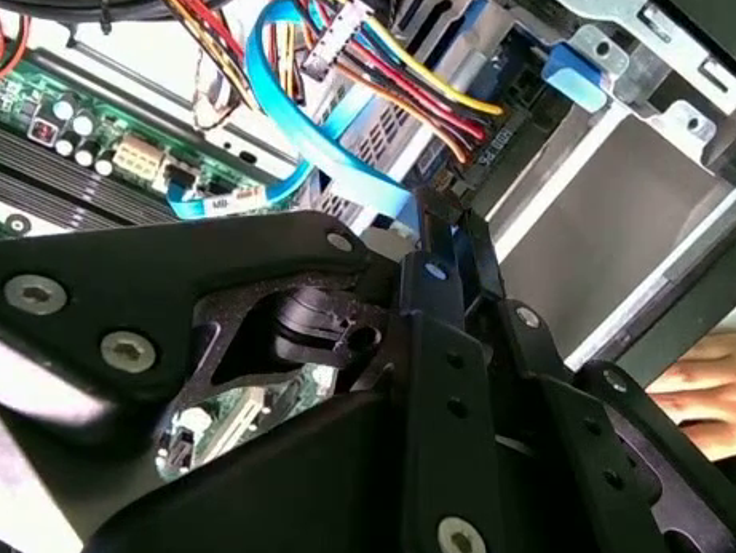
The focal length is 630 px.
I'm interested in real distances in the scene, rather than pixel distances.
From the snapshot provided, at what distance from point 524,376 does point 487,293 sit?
0.028 m

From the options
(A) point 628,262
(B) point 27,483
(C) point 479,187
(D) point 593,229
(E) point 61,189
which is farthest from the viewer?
(E) point 61,189

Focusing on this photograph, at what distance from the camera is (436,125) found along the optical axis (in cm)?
16.3

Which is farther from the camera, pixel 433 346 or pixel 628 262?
pixel 628 262

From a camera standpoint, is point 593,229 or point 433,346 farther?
point 593,229

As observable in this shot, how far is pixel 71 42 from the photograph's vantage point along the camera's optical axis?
0.281 metres

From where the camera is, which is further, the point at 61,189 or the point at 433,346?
the point at 61,189

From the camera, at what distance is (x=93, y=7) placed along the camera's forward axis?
0.743 ft

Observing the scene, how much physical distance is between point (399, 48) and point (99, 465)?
0.110 m

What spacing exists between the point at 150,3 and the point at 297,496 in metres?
0.214

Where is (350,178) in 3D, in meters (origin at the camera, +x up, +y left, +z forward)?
(0.024, 0.004, 0.155)

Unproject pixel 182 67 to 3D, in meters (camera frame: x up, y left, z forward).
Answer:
(0.096, 0.085, 0.292)

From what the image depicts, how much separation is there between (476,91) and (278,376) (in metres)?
0.096

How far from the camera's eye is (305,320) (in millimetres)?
111

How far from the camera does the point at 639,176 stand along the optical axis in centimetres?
23.3

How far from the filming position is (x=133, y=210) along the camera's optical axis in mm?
313

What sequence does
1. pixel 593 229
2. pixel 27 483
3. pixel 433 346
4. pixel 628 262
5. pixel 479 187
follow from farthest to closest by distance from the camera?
1. pixel 593 229
2. pixel 628 262
3. pixel 479 187
4. pixel 433 346
5. pixel 27 483

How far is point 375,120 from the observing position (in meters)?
0.216

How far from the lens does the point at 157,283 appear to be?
0.273ft

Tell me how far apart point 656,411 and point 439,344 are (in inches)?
1.95

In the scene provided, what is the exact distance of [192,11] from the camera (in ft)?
0.712

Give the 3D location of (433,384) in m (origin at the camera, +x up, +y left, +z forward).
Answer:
(-0.015, -0.009, 0.086)

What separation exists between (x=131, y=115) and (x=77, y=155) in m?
0.030
